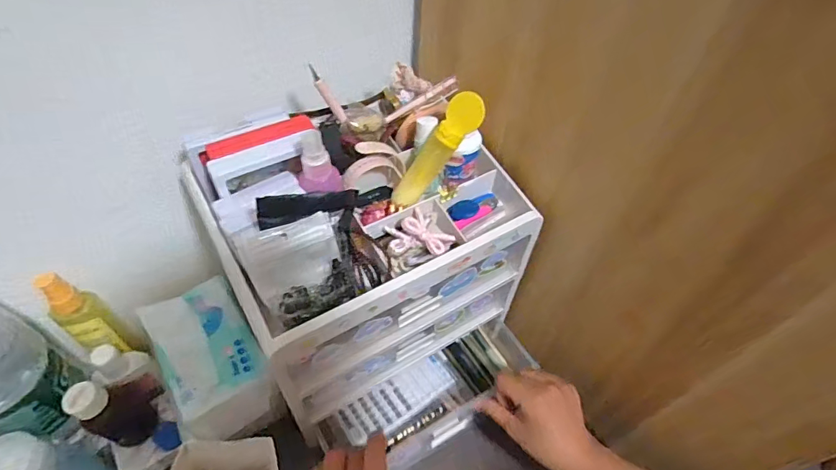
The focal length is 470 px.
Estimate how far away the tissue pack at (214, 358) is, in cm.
47.3
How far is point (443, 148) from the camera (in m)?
0.420
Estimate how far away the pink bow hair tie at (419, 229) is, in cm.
41.9
